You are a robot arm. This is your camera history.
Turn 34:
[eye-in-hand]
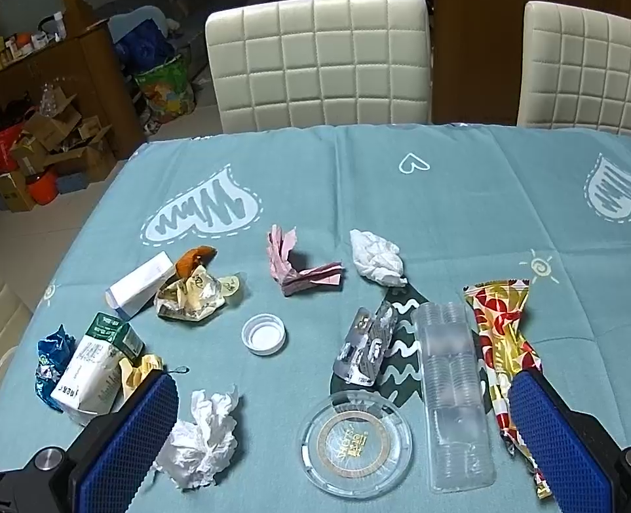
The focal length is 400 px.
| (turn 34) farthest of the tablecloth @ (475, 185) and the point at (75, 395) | the tablecloth @ (475, 185) |
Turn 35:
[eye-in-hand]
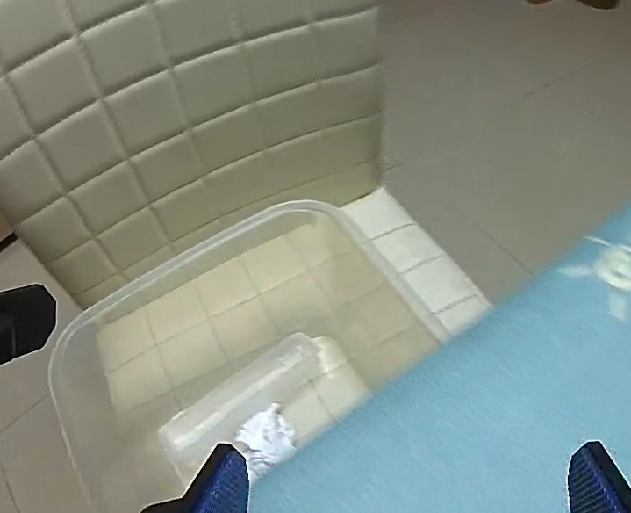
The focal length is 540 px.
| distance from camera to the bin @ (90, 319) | 40 cm |
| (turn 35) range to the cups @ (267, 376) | 51 cm |
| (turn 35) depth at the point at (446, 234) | 118 cm |
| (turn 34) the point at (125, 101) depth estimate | 210 cm |
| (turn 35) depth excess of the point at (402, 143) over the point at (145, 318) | 94 cm |
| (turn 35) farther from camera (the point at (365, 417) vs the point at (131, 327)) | the point at (131, 327) |
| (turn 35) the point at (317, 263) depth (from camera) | 48 cm |
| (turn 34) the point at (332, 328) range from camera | 37 cm |
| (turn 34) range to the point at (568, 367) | 30 cm |
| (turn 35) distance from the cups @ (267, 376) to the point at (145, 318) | 14 cm |
